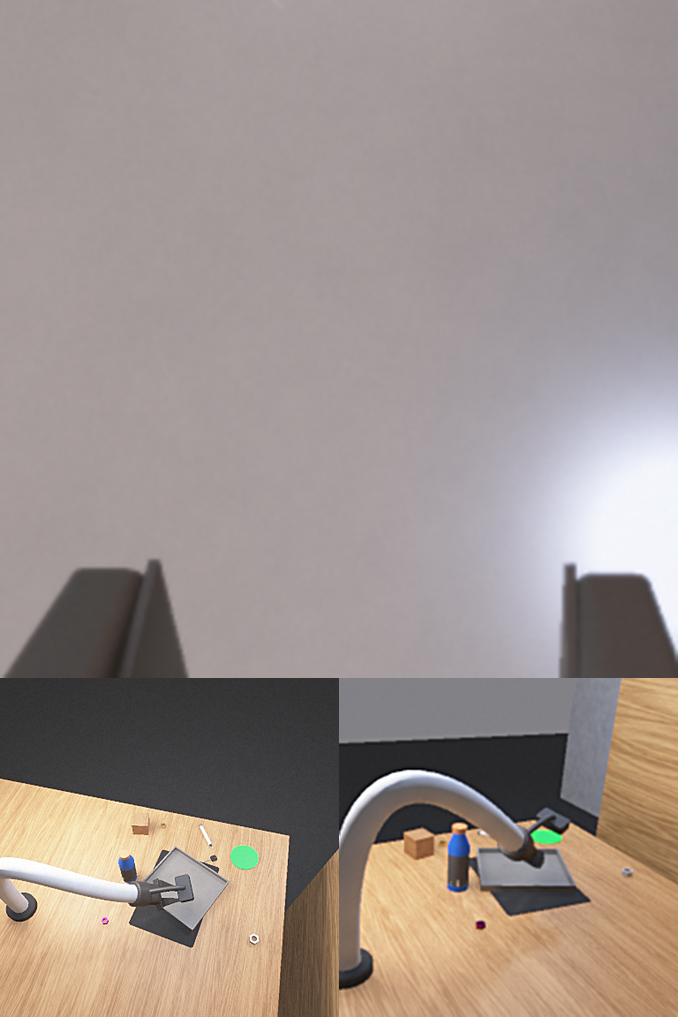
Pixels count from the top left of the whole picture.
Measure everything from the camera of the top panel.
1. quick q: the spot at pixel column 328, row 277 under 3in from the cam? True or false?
False
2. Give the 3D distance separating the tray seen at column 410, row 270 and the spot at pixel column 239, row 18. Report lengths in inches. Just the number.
1.4
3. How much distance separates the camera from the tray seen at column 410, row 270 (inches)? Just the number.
6.0
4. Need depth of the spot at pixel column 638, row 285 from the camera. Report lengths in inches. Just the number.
5.7
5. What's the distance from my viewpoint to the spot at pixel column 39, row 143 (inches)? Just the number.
6.6
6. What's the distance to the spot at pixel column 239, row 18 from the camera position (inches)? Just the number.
6.4
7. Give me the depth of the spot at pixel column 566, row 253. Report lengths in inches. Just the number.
5.8
